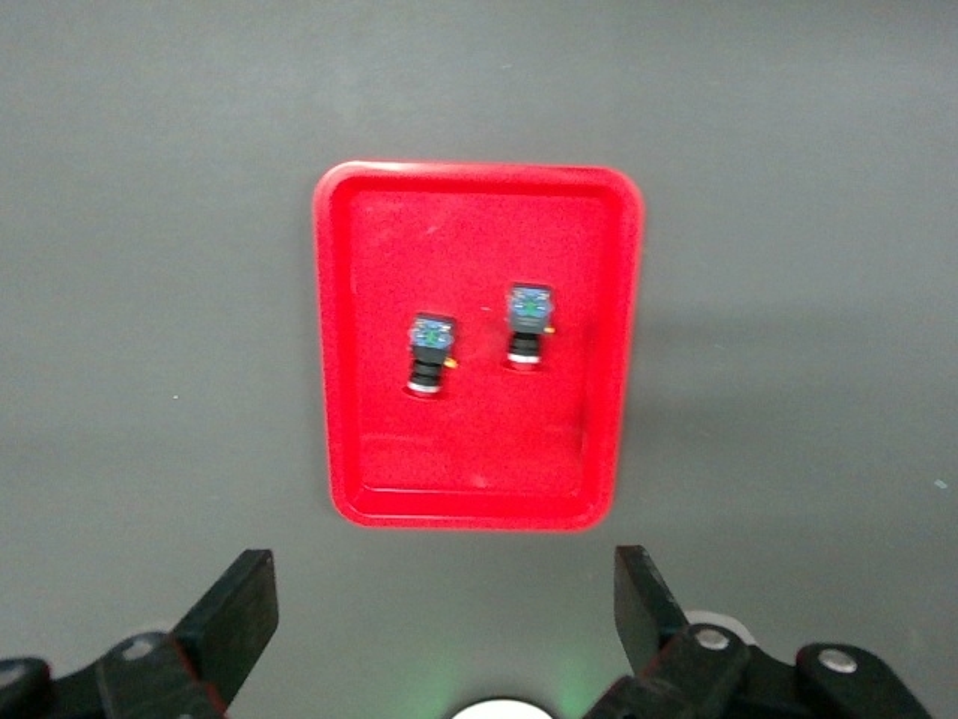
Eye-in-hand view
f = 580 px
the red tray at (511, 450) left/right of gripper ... Right.
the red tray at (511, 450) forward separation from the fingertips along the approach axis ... 15.3 in.
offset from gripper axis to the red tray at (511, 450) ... Right 1.4 in, down 2.1 in.
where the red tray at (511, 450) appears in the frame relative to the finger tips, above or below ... Above.
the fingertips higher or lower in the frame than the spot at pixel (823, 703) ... Higher.
